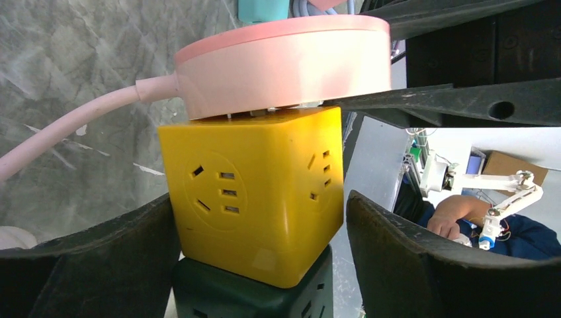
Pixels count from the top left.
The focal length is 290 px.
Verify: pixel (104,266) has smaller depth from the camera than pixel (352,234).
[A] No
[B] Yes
[B] Yes
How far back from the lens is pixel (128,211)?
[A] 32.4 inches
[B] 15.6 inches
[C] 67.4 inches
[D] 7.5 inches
[D] 7.5 inches
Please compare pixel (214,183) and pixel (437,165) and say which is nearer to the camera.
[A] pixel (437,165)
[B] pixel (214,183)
[B] pixel (214,183)
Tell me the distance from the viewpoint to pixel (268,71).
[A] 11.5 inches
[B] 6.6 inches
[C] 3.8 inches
[C] 3.8 inches
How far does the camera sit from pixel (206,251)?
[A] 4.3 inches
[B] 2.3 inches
[A] 4.3 inches
